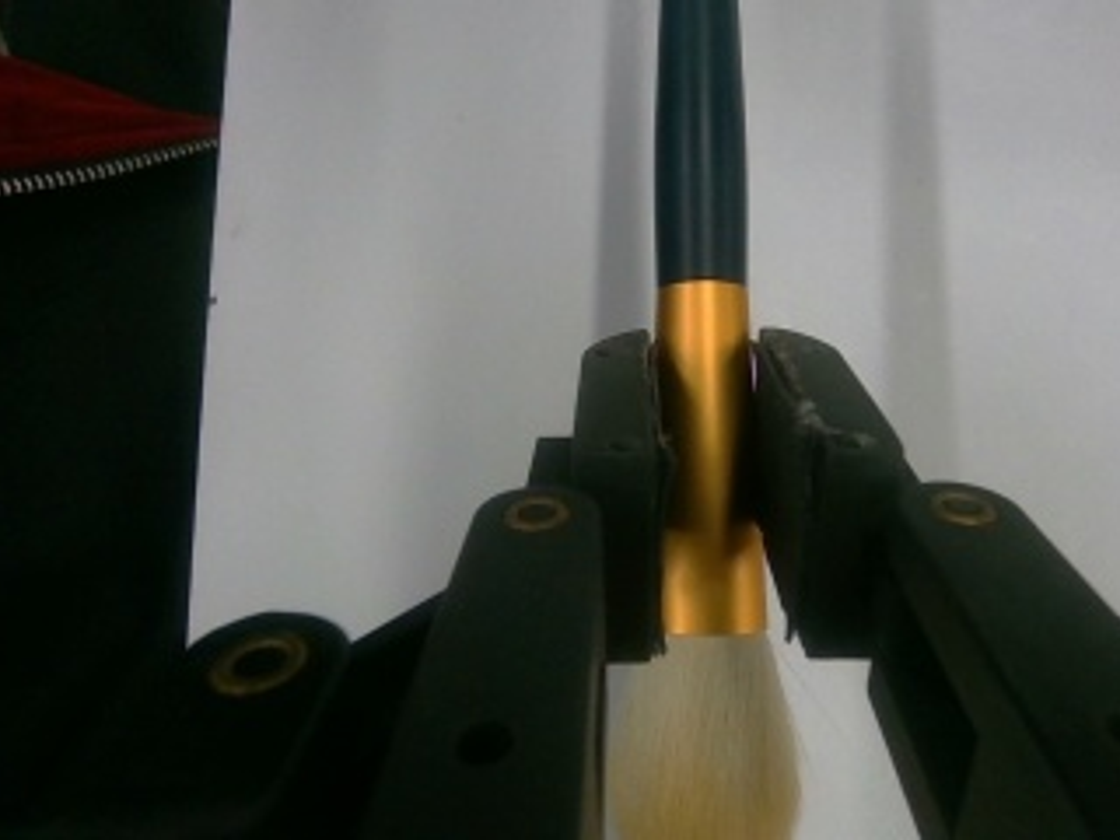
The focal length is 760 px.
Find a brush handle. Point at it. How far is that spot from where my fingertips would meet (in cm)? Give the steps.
Where the fingertips would meet: pixel (710, 464), depth ~ 11.2 cm
Brush handle: pixel (698, 78), depth ~ 10.8 cm
Ahead = object depth - fingertip depth = 10.8 - 11.2 = -0.4 cm
Right of the fingertips ~ -0.2 cm
Down from the fingertips ~ -5.5 cm
Straight-line distance = sqrt(ahead**2 + right**2 + down**2) = sqrt((-0.4)**2 + (-0.2)**2 + (-5.5)**2) = 5.5 cm
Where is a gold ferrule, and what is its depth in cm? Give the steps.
Location: (708, 537)
Opposite edges: (709, 281), (714, 631)
Size in the image = sqrt((714 - 709)**2 + (631 - 281)**2) = 350 px
Actual size ~ 4.6 cm
Distance from the camera = focal length * actual size / size in the image = 760 * 4.6 / 350 = 10.0 cm
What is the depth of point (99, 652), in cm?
18.9
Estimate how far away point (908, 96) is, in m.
0.187
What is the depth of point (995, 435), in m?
0.171
